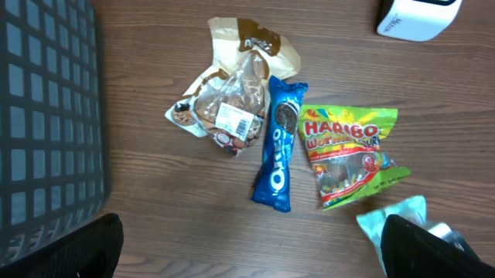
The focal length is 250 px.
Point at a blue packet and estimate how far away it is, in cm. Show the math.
Pixel: (271, 195)
Edge pixels: (270, 205), (289, 84)
Span in the image = √((289 − 270)² + (205 − 84)²) = 122 px
Actual span ≈ 18.0 cm
Distance from the camera = focal length × actual span / span in the image = 250 × 18.0 / 122 = 36.9 cm
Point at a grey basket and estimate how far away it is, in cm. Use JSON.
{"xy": [54, 178], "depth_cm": 25.3}
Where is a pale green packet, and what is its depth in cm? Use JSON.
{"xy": [414, 204], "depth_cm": 34.4}
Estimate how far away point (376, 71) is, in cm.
40.5
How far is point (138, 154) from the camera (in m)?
0.400
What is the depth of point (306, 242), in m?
0.390
